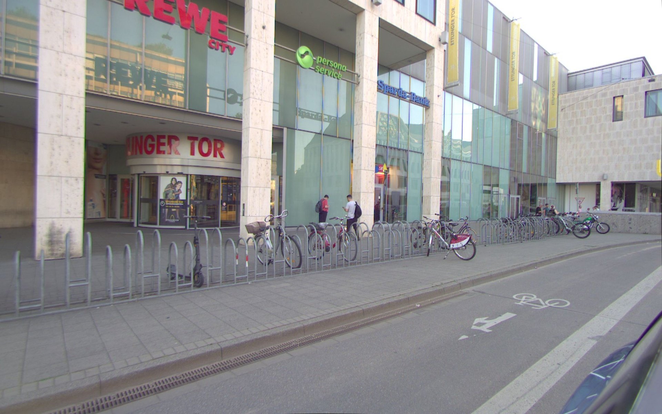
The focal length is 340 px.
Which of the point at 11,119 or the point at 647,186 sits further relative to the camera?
the point at 647,186

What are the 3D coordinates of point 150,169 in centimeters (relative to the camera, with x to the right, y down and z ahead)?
(-784, -142, 1524)

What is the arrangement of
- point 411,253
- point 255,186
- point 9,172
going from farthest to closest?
1. point 9,172
2. point 255,186
3. point 411,253

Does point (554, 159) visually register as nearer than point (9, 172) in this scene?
No

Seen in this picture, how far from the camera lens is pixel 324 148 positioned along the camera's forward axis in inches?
673

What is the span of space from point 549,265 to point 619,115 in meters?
37.6

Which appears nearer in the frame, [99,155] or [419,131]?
[99,155]

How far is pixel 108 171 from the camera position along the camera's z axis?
1918cm

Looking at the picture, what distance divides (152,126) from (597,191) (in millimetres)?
45428

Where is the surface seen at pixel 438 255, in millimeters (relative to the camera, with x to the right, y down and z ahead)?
(3132, 1417, 9609)

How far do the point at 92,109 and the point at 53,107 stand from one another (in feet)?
14.2

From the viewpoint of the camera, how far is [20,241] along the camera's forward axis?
10.2 m

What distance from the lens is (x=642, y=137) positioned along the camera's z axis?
33.6 m

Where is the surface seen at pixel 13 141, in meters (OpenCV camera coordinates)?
(-12.99, -2.46, 14.21)

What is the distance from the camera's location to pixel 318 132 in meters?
16.8

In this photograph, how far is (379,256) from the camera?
8425 mm

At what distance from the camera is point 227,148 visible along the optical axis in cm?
1589

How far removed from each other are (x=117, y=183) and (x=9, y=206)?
5.26 metres

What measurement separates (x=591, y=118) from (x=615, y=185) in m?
7.28

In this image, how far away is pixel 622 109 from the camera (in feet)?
115

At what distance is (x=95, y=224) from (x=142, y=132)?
5.12 metres

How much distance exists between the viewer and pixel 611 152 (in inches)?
1394

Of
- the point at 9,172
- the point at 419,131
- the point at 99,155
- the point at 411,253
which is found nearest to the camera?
the point at 411,253
